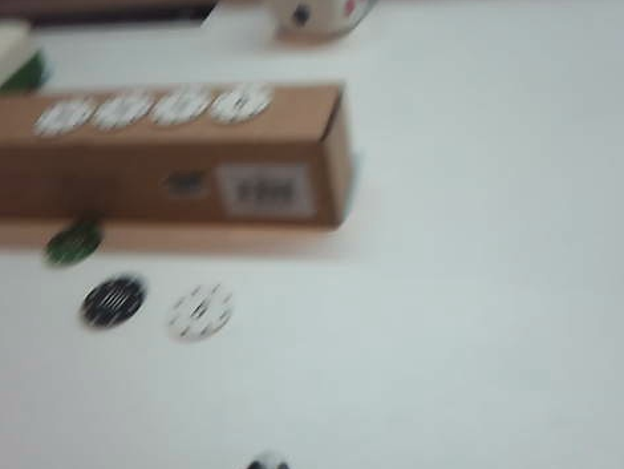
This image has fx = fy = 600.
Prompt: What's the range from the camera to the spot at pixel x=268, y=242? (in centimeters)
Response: Estimated at 38.9 centimeters.

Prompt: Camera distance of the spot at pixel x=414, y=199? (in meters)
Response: It's about 0.395 meters away.

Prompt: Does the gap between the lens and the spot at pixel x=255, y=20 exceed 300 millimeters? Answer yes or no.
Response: Yes

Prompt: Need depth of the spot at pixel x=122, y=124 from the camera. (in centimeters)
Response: The spot at pixel x=122, y=124 sits about 39.2 centimeters away.

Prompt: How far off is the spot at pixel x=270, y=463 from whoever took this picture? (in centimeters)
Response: Somewhere near 28.0 centimeters.

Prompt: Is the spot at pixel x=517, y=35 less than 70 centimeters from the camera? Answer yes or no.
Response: Yes

